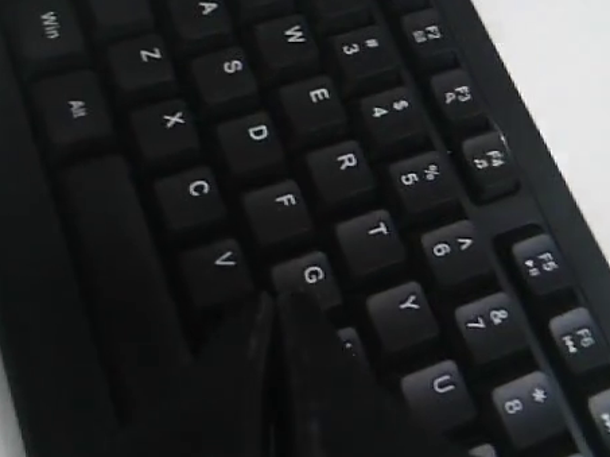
The side of the gripper that the keyboard seen at (x=220, y=95) is on is the left.
Looking down the gripper's axis, the fingertips are behind the keyboard seen at (x=220, y=95) by 0.07 meters.
In the camera picture, the jaws need to travel toward the keyboard seen at (x=220, y=95) by going up.
